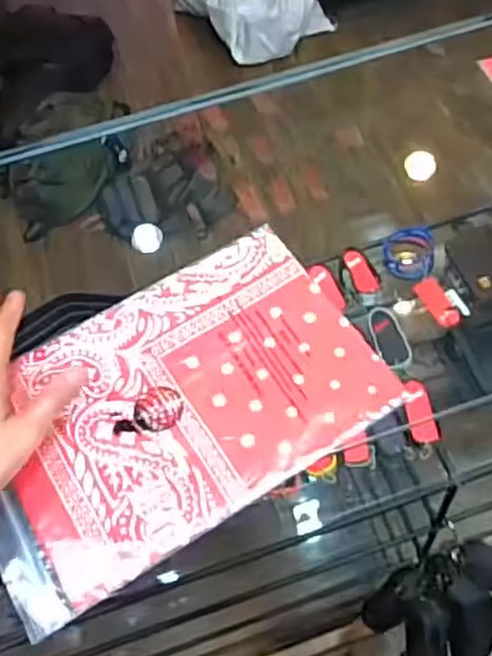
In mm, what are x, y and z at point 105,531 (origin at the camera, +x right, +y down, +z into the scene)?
(-95, 137, 473)

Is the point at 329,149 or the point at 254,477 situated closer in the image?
the point at 254,477

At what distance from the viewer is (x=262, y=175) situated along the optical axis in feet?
7.189

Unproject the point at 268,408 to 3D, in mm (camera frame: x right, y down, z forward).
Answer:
(16, 59, 508)

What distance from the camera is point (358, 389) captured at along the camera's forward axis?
1.668 feet

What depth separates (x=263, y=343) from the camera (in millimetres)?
536

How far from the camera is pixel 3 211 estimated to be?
85.27 inches

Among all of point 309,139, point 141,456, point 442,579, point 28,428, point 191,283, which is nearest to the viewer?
point 28,428

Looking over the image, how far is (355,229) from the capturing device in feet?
7.097

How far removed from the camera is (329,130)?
2.167m

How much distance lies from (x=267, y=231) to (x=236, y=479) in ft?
0.714

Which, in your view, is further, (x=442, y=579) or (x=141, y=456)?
(x=442, y=579)

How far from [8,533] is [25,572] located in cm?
3.1

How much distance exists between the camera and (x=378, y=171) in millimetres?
2126

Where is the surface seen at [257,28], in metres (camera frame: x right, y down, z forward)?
(0.041, -1.059, 2.385)

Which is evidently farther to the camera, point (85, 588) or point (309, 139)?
point (309, 139)

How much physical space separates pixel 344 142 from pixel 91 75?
93.9 centimetres

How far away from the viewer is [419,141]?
2199mm

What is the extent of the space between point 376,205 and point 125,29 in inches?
47.81

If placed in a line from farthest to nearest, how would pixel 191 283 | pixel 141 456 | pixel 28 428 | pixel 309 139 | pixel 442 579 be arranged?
pixel 309 139, pixel 442 579, pixel 191 283, pixel 141 456, pixel 28 428

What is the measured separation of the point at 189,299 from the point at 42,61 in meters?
2.111

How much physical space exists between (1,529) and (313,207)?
1840 millimetres

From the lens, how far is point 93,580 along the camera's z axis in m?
0.462
